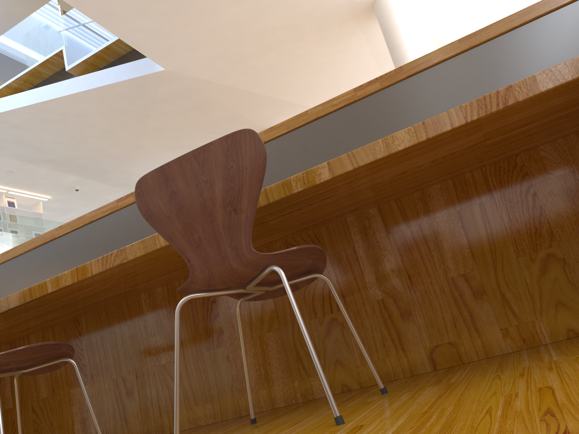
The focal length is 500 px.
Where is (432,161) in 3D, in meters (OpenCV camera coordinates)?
(0.40, -0.15, 1.39)

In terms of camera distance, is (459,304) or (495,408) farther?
(459,304)

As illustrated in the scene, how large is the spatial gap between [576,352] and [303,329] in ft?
1.97

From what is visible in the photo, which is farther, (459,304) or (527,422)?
(459,304)

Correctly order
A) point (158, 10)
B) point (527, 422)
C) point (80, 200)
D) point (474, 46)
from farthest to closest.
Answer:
point (80, 200), point (158, 10), point (474, 46), point (527, 422)

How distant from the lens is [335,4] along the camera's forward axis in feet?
16.3

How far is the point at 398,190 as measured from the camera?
1589mm

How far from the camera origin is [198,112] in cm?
705

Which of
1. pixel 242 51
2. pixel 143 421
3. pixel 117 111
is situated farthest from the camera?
pixel 117 111

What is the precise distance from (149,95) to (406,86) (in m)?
5.20

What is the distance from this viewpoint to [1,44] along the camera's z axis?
23.0 ft

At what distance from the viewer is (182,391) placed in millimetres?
1929

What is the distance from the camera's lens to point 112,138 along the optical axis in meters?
7.98

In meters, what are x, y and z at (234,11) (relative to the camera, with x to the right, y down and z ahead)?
(-0.53, -1.97, 4.82)

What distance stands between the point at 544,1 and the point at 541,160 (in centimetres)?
53

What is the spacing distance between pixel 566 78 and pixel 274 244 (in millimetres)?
1083

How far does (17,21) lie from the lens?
8.86 m

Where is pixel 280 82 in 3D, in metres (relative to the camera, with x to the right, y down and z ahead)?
(-0.11, -1.72, 6.40)

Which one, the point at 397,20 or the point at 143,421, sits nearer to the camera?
the point at 143,421

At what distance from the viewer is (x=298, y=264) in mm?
1250

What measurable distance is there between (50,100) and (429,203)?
6.15 meters

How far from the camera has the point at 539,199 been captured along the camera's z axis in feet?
4.94

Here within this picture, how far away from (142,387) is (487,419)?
1635 millimetres
